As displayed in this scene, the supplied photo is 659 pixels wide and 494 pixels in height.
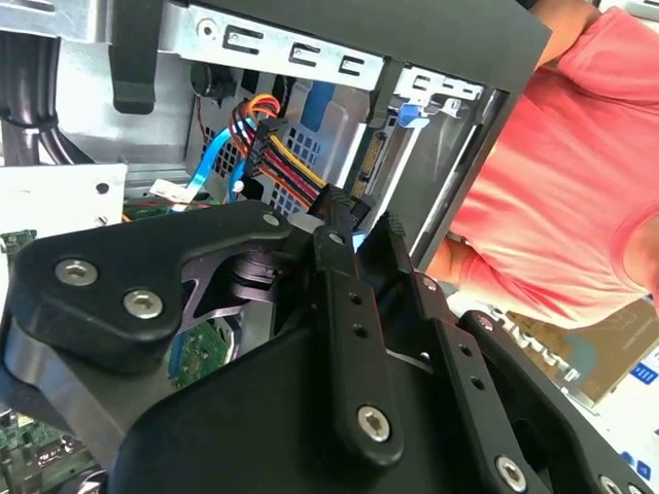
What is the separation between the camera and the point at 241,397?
0.065m

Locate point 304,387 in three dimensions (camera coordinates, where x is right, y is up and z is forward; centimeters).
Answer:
(-0.4, -2.5, 7.2)

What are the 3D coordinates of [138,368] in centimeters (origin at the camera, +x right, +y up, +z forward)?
(-3.1, -2.0, 6.7)

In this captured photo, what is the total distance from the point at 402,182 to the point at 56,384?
0.817ft

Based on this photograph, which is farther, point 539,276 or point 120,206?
point 539,276

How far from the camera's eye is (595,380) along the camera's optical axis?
2488 millimetres

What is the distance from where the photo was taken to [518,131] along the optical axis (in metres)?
0.670

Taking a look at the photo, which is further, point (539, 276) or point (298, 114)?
point (539, 276)

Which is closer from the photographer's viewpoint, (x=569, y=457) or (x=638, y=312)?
(x=569, y=457)

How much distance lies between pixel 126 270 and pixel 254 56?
0.067 m

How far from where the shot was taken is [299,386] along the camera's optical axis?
0.072m

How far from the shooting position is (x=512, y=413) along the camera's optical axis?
98 mm

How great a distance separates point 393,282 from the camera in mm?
127

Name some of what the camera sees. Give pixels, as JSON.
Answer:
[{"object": "cables", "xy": [273, 154]}]

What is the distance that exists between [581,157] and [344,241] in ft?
2.141

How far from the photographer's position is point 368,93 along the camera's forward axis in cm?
19.1

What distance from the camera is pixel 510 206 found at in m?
0.704

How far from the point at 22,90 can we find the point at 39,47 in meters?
0.012
